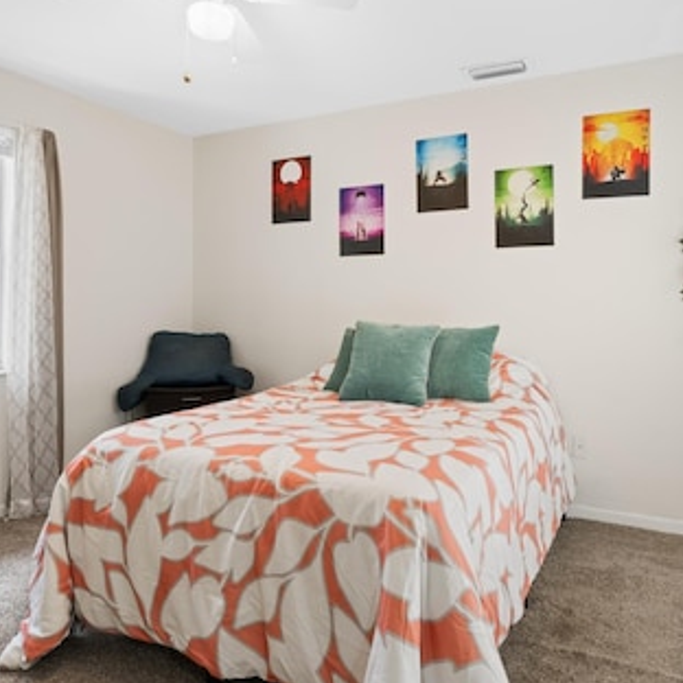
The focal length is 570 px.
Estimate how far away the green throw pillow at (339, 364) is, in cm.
324.3
